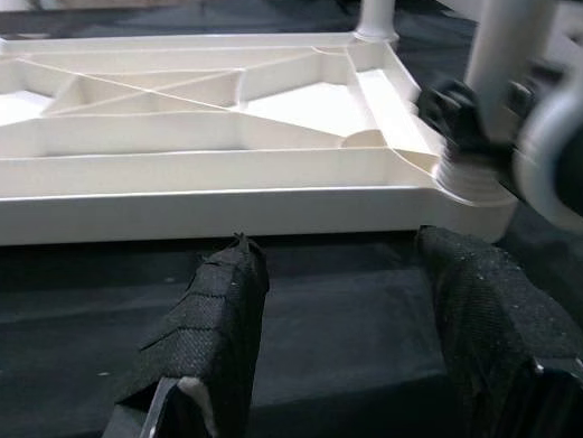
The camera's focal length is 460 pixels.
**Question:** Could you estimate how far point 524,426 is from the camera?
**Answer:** 6.3 centimeters

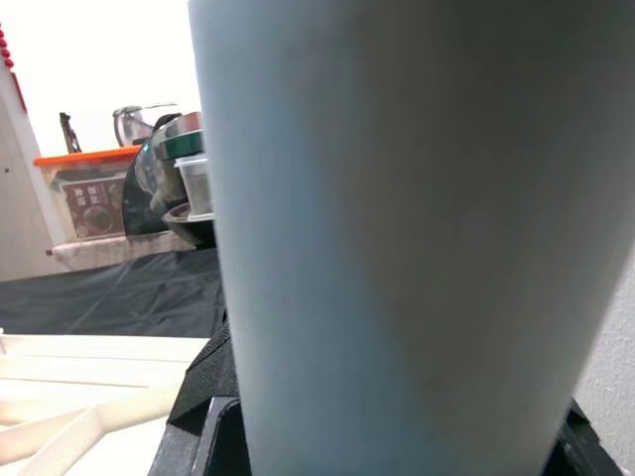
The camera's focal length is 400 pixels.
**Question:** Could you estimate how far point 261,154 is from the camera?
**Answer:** 5.0 centimeters

